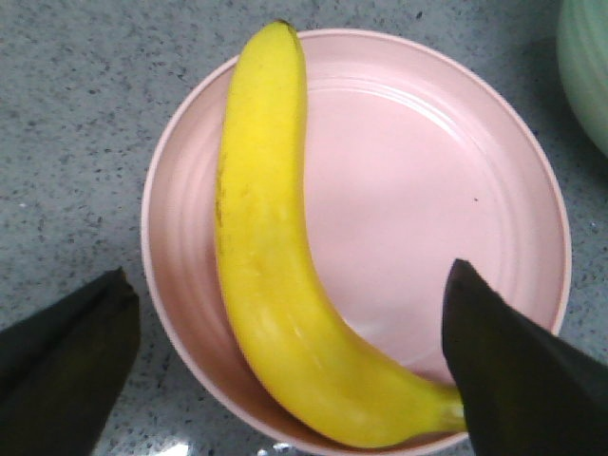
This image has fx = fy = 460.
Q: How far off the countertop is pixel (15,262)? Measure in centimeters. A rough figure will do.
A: 0 cm
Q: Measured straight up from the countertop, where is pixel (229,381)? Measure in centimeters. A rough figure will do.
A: 2 cm
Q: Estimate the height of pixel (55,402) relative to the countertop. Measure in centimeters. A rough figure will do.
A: 14 cm
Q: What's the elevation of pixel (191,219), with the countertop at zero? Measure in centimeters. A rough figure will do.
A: 2 cm
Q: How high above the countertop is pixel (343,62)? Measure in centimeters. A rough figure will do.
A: 2 cm
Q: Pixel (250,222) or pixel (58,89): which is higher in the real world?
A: Pixel (250,222)
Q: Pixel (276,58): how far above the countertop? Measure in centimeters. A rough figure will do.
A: 5 cm
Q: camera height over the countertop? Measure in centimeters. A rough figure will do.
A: 22 cm
